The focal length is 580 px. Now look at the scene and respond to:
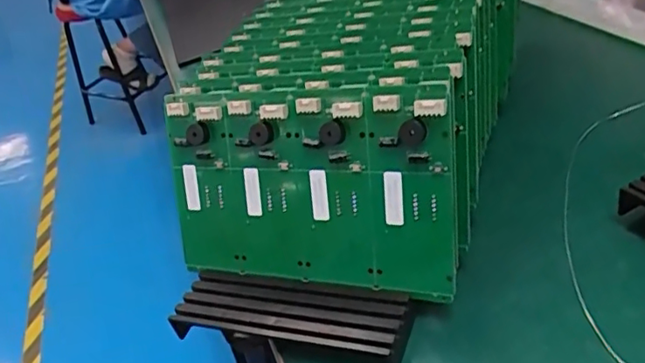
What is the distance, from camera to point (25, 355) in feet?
4.815

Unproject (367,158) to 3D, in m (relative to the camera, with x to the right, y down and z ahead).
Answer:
(0.025, -0.013, 0.319)

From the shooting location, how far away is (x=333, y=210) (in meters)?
0.339

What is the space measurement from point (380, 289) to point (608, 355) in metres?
0.121

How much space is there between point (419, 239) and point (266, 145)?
0.105 metres

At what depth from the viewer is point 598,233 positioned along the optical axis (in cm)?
35.6

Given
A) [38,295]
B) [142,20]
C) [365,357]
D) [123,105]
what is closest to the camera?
[365,357]

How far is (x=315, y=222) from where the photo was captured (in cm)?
34.7

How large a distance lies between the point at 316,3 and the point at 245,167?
0.161 metres

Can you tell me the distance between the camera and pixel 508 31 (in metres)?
0.469

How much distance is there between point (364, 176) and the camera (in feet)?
1.062

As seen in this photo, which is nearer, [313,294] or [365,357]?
[365,357]

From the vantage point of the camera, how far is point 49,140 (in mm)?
2425

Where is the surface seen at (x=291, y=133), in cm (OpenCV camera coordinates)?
(-1.8, -2.8, 33.8)

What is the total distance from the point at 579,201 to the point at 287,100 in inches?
7.98

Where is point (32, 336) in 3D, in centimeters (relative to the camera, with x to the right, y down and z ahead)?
(-76.7, 41.1, 154.6)

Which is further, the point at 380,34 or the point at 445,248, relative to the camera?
the point at 380,34

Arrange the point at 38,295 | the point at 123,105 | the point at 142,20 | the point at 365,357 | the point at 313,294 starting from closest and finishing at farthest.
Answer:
the point at 365,357
the point at 313,294
the point at 38,295
the point at 142,20
the point at 123,105

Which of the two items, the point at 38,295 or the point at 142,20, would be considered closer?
the point at 38,295

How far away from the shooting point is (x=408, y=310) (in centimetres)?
32.3

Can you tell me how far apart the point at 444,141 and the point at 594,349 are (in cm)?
12.9

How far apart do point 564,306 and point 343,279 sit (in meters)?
0.123

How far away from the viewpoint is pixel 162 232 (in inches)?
69.04
